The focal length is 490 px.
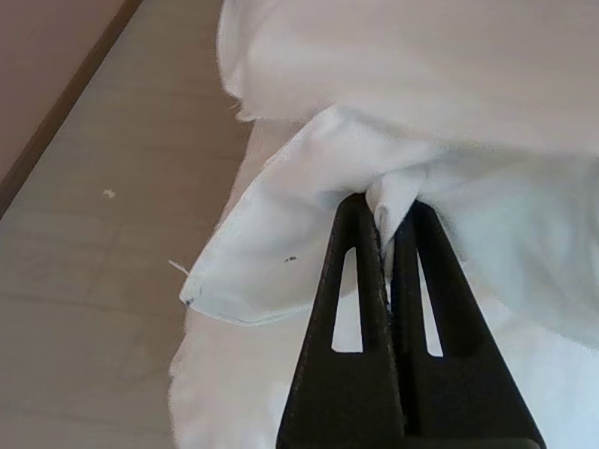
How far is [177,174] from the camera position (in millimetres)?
1089

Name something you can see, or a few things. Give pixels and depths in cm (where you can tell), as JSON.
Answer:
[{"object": "duvet", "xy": [472, 84]}, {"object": "floor", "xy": [81, 265], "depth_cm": 97.9}]

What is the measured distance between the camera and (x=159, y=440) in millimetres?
785

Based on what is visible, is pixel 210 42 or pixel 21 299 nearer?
pixel 21 299

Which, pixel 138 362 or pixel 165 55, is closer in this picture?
pixel 138 362

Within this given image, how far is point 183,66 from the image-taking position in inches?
50.81

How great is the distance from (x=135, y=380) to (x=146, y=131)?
0.58 meters

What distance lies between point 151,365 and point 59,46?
0.79 meters

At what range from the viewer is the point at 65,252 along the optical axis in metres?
1.00

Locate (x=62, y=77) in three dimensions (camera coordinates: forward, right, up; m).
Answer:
(1.203, -0.559, 0.349)

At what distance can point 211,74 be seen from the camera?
1.26 m

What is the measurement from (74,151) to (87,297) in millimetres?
384

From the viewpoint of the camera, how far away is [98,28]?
51.66 inches

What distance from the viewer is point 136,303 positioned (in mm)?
923

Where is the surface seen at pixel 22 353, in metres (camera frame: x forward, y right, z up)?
(0.889, -0.481, -0.225)

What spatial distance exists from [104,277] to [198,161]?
0.32 metres

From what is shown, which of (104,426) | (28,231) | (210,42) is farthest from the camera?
(210,42)

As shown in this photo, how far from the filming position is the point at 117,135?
1.17 metres
